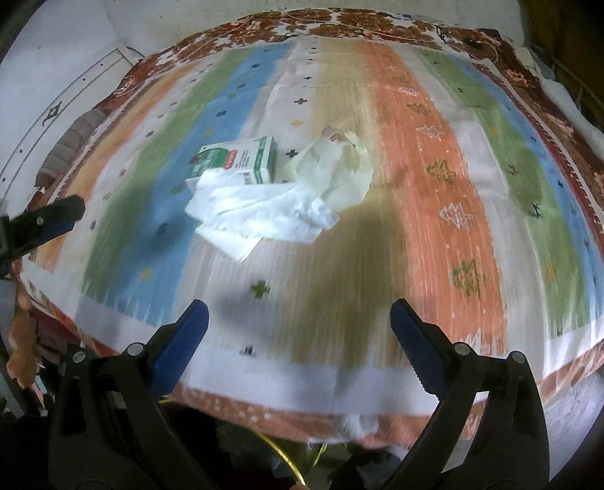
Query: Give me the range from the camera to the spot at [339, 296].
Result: approximately 18 cm
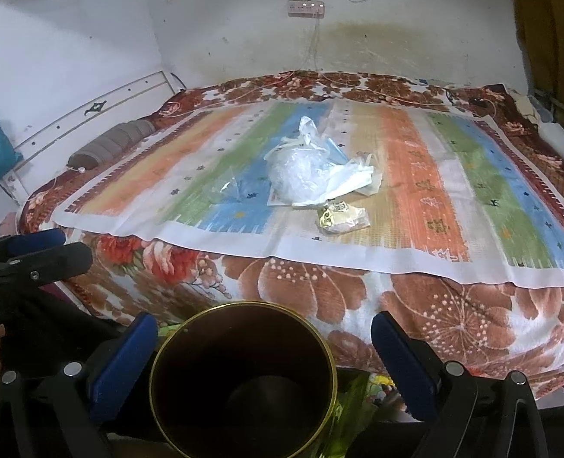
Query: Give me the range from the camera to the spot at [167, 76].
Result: approximately 139 cm
